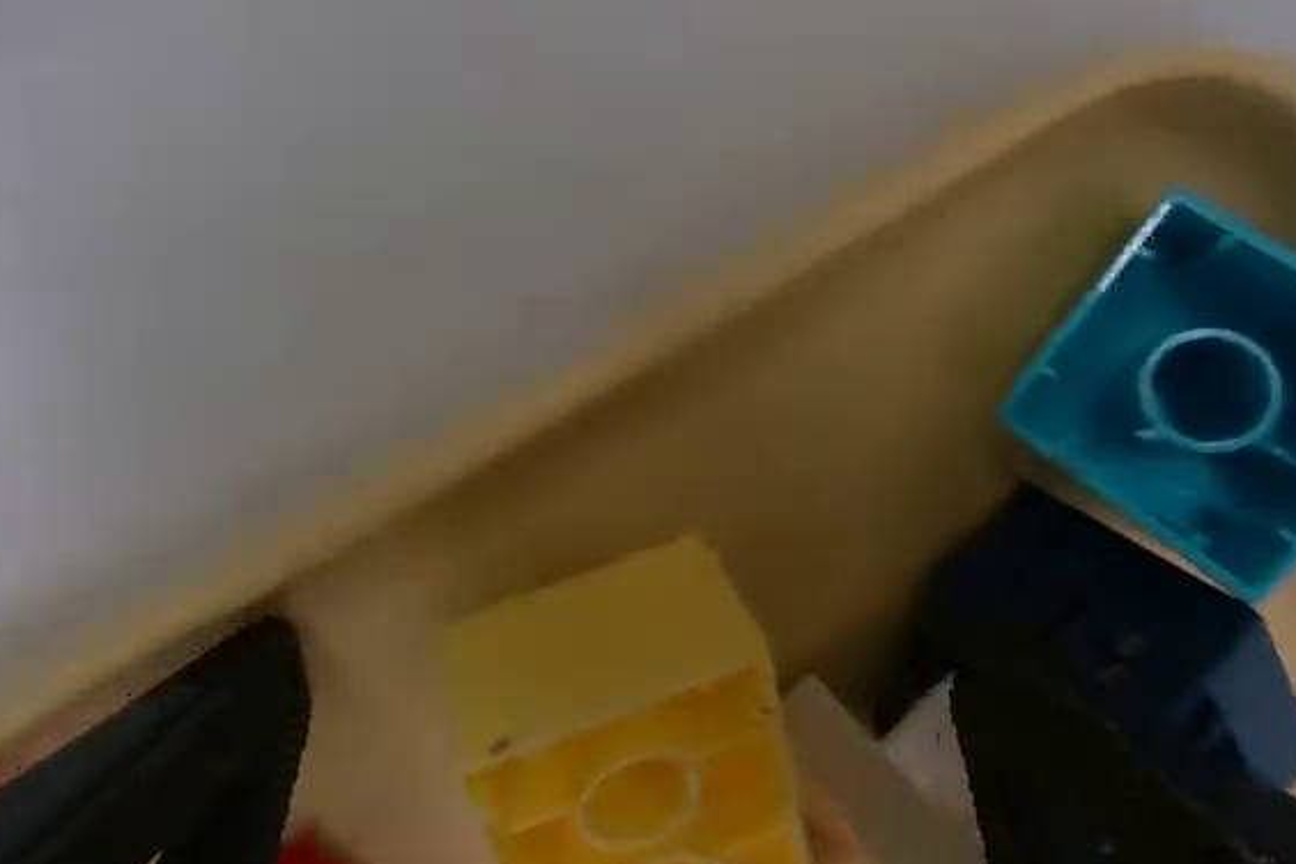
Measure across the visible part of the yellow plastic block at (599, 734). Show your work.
Physical span ~ 3.1 cm
Opposite edges: (464, 759), (776, 703)
Span in pixels = sqrt((776 - 464)**2 + (759 - 703)**2) = 317 px
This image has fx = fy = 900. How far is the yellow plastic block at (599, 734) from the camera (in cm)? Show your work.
Distance = focal length * physical span / span in pixels = 900 * 3.1 / 317 = 8.8 cm
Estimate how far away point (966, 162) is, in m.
0.10
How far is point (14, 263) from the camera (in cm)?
7.9
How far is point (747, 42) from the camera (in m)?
0.09
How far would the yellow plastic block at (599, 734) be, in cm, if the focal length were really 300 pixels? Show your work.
Distance = focal length * physical span / span in pixels = 300 * 3.1 / 317 = 2.9 cm
